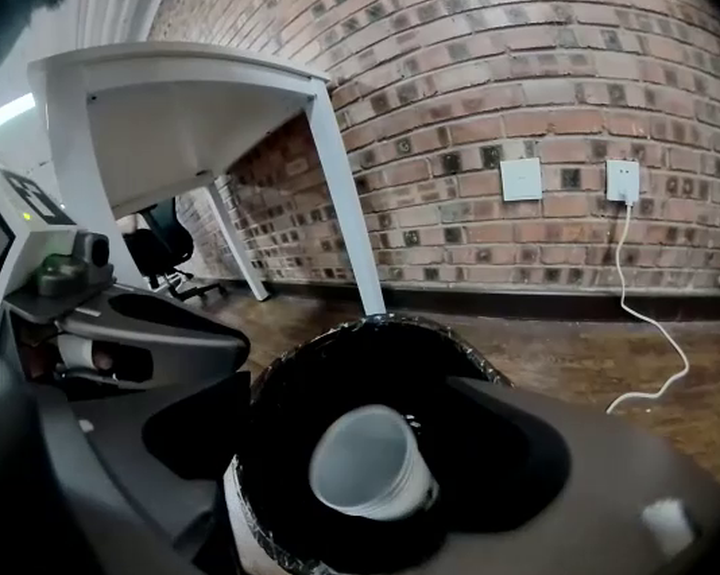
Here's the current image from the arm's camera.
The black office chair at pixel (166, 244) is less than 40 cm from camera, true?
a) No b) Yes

a) No

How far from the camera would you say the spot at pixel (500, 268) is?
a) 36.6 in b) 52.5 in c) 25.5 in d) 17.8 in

d) 17.8 in

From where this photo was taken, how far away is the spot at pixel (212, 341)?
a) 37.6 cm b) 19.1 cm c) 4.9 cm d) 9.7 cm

d) 9.7 cm

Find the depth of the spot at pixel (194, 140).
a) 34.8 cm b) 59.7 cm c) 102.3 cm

a) 34.8 cm

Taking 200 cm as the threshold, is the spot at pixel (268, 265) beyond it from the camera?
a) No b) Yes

a) No

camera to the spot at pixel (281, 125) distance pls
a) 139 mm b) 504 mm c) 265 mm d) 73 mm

b) 504 mm

